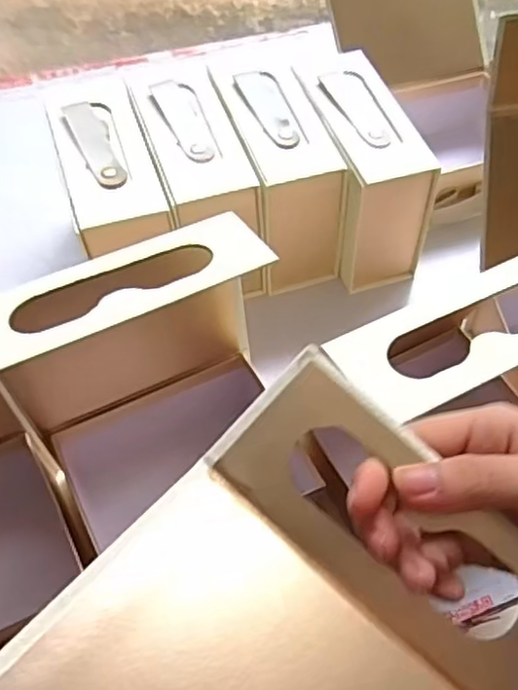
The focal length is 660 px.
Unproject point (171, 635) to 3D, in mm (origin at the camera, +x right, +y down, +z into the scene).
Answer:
(-25, 84, 185)

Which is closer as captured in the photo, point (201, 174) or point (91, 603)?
point (91, 603)

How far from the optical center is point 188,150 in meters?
0.474

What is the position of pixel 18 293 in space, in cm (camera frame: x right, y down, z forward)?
(-11.2, -2.3, 32.7)

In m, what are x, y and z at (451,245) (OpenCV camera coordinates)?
(0.164, -0.083, 0.554)

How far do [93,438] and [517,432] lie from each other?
28.4cm

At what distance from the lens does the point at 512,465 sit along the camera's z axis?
0.208m

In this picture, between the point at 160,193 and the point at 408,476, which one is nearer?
the point at 408,476

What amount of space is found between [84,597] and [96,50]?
5.736 ft

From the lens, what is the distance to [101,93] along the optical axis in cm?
50.4

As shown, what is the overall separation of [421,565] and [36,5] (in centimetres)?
199.1

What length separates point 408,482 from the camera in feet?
0.694

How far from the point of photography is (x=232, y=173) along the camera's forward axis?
0.459 metres

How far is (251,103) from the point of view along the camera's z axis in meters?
0.496

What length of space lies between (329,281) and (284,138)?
119 millimetres

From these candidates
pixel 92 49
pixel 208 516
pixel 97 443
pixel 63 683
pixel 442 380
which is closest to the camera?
pixel 63 683

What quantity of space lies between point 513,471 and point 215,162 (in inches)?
12.87

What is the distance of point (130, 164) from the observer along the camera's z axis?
18.35 inches

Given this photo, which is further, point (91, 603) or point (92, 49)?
point (92, 49)

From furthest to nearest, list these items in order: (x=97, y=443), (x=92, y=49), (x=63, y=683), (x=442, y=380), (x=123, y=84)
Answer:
(x=92, y=49) > (x=123, y=84) > (x=97, y=443) > (x=442, y=380) > (x=63, y=683)

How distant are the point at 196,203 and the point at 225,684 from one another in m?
0.329

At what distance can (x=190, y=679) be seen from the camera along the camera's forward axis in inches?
7.12

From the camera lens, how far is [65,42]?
1.743m
